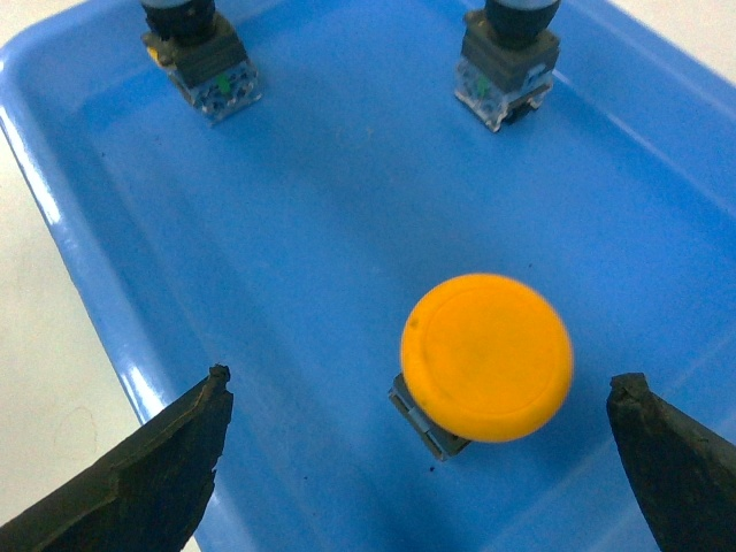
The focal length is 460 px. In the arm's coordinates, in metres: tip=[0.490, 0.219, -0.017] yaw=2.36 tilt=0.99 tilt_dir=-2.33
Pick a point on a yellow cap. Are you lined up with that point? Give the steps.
Yellow cap: at (485, 358)
Going straight down, the gripper lands at: (413, 391)
Gap right in the image ≈ 0.016 m
Gap up in the image ≈ 0.006 m
Image right, in the arm's axes = (cos(yaw), sin(yaw)) = (cos(2.36), sin(2.36)) = (-0.710, 0.704)
Image up, in the arm's axes = (-sin(yaw), cos(yaw)) = (-0.704, -0.710)
Move = gap right × image right + gap up × image up = 0.016 × (-0.710, 0.704) + 0.006 × (-0.704, -0.710) = (-0.016, 0.007) m
New position = tip + move = (0.490, 0.219) + (-0.016, 0.007) = (0.474, 0.226) m
Distance to move = √((-0.016)² + 0.007²) = 0.017 m
Lined up (within 0.02 m)? 0.017 < 0.02, so yes
